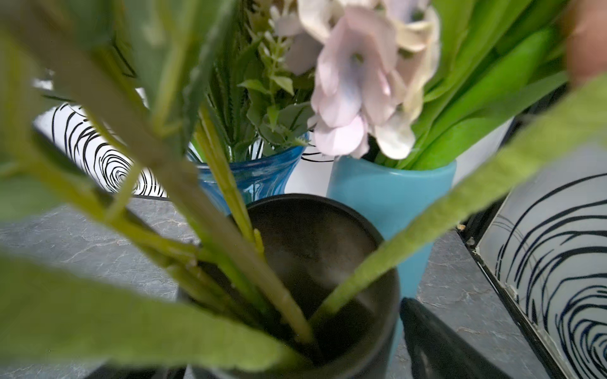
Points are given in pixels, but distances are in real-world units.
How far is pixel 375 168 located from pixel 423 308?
0.210ft

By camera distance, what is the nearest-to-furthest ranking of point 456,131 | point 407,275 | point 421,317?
point 421,317, point 456,131, point 407,275

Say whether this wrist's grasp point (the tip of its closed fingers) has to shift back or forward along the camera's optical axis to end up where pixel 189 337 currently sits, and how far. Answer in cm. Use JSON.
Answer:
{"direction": "back", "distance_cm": 5.2}

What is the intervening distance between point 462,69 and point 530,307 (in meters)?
0.416

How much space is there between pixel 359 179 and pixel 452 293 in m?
0.283

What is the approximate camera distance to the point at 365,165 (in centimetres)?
11.8

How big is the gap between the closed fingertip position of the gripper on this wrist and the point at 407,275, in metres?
0.090

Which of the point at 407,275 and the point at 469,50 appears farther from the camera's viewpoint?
the point at 407,275

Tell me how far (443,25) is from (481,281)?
1.226 ft

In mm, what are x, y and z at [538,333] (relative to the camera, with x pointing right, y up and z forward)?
(330, -184, 289)

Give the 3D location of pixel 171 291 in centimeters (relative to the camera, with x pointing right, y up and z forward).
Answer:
(-17.5, -13.3, 29.4)

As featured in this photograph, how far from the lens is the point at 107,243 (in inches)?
14.39

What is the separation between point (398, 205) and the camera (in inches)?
4.73

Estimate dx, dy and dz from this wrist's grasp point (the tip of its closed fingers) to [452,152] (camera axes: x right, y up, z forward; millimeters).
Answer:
(80, 68, 15)

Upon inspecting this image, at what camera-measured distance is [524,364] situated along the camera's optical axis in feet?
0.745

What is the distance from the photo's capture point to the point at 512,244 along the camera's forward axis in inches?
13.38

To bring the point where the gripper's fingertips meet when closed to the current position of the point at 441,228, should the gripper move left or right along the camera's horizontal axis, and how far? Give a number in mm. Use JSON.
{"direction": "right", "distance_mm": 35}

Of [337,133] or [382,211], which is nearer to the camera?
[337,133]

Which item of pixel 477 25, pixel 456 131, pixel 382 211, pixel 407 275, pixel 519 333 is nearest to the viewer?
pixel 477 25

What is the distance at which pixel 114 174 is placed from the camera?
508 mm

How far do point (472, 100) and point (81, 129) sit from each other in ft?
2.215

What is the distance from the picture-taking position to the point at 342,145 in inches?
3.41

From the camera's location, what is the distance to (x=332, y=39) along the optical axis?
0.207 feet

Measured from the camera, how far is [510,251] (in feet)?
1.122

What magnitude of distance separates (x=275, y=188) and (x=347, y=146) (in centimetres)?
6.6

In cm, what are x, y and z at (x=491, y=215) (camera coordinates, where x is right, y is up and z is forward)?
(34.5, -4.4, 37.5)

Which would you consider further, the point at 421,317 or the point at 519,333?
the point at 519,333
